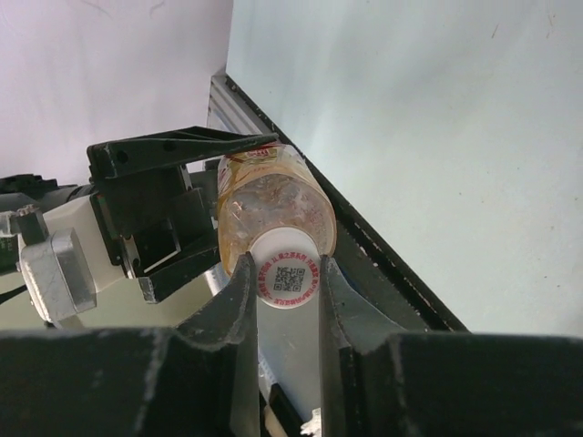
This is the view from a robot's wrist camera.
Prompt: What distance is the amber bottle near (273, 205) from the camera at, in m?
Response: 0.186

Prompt: Report the depth value at pixel (452, 178). Measure in m.
Response: 0.342

Prompt: Roughly how much farther back than pixel (506, 301) is pixel (400, 109), in m?
Response: 0.053

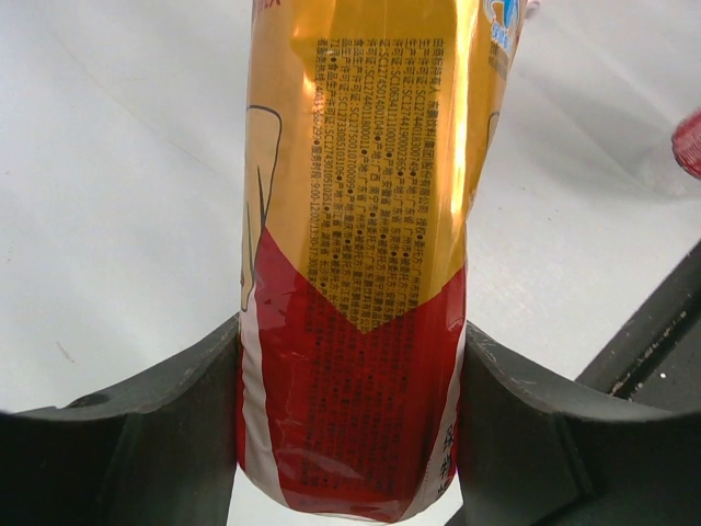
Prompt: What distance is pixel (182, 442) from the camera at, in m?
Response: 0.080

Prompt: Report the depth value at pixel (113, 81). Measure in m.
Response: 0.421

Prompt: Roughly how much farther back than pixel (383, 107) is pixel (663, 45), in m?
Response: 0.309

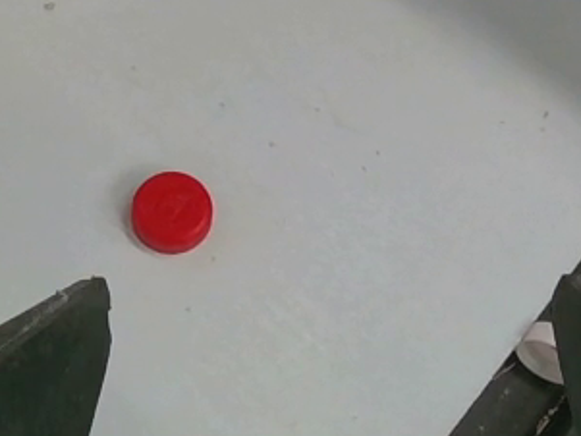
Prompt: What distance is the red cap near (172, 209) from the camera at, in m?
Response: 0.300

Prompt: Report the depth value at pixel (205, 232). Measure in m.
Response: 0.303

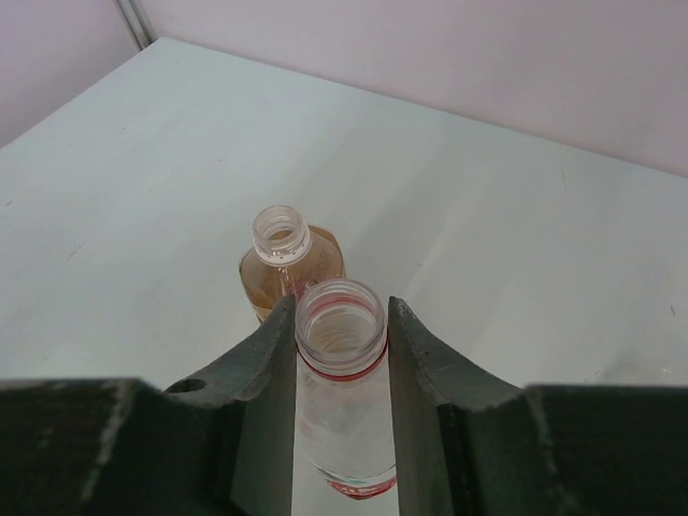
Prompt: What distance is the red-and-white labelled bottle near (344, 431) from the camera at, in m?
Response: 0.165

Prompt: Report the depth value at pixel (26, 65). Measure in m.
Response: 0.607

